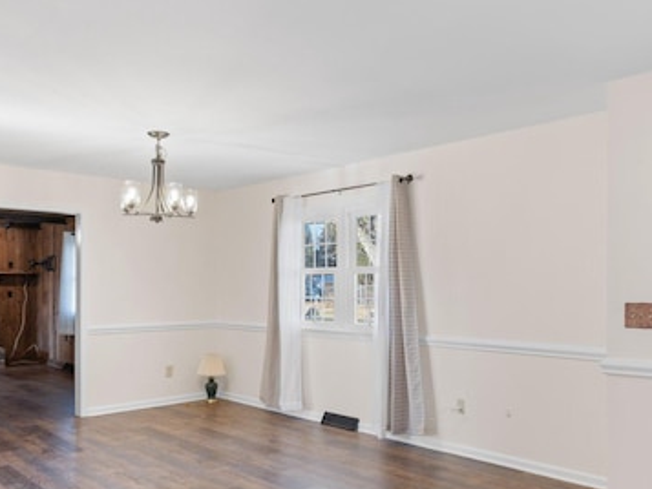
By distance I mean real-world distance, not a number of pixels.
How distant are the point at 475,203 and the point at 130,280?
401cm

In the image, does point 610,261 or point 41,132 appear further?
point 41,132

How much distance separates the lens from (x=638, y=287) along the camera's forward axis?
3220mm

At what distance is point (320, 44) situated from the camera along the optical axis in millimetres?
2922

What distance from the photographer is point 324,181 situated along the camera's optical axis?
602 cm

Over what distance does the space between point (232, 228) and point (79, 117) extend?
3.18 metres

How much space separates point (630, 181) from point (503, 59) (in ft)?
3.38

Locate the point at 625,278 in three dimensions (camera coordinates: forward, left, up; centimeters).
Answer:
(327, -171, -19)

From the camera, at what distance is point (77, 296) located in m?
6.36

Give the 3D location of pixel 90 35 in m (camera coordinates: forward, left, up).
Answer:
(2.85, 1.07, 0.95)

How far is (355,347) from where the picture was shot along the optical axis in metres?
5.61

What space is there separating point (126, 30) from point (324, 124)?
178cm

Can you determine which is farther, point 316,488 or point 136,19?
point 316,488

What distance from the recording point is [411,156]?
16.9ft

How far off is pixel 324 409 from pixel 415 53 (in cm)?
391

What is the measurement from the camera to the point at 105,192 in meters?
6.58

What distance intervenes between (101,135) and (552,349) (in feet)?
12.1

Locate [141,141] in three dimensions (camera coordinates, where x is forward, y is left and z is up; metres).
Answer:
(4.83, 1.45, 0.80)

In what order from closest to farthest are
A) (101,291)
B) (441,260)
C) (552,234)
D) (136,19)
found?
(136,19) < (552,234) < (441,260) < (101,291)

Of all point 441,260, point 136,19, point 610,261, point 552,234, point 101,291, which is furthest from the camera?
point 101,291

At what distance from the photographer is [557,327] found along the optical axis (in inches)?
161

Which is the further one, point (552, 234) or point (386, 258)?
point (386, 258)

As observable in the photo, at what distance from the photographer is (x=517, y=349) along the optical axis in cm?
428
